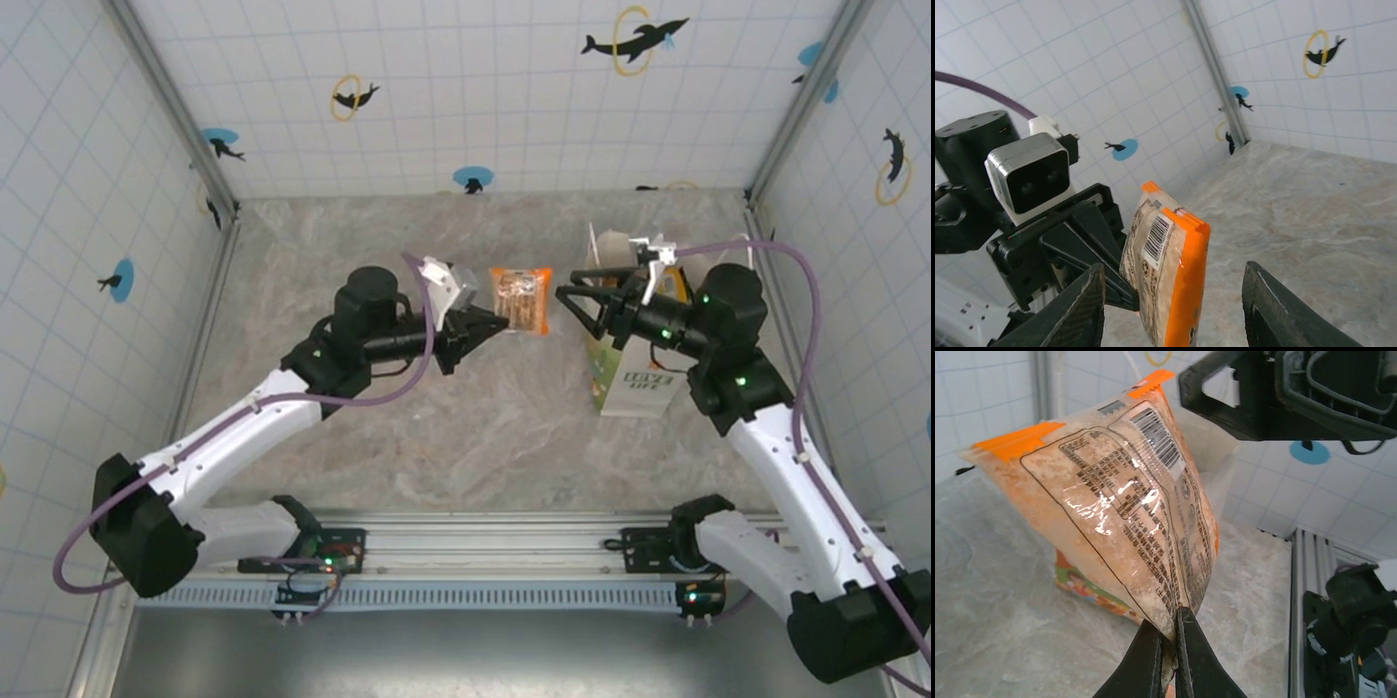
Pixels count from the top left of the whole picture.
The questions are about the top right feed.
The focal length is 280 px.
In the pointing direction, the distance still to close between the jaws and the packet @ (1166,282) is 21 millimeters.
